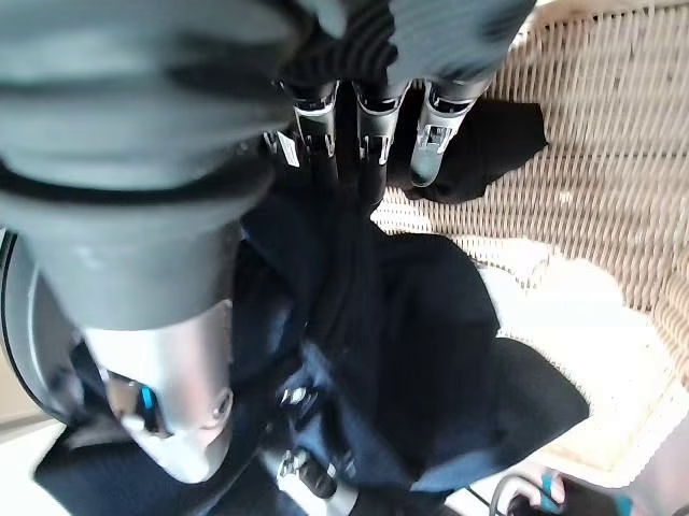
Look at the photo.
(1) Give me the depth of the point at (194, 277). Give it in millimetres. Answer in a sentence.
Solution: The distance between the lens and the point at (194, 277) is 63 millimetres.
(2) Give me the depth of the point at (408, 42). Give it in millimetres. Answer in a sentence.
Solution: The distance between the lens and the point at (408, 42) is 71 millimetres.
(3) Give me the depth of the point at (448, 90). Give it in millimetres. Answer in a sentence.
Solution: The distance between the lens and the point at (448, 90) is 106 millimetres.
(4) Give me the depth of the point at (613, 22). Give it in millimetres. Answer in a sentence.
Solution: The distance between the lens and the point at (613, 22) is 210 millimetres.
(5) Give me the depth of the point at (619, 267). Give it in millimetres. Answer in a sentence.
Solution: The distance between the lens and the point at (619, 267) is 275 millimetres.
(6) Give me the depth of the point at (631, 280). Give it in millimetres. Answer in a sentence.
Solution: The distance between the lens and the point at (631, 280) is 275 millimetres.
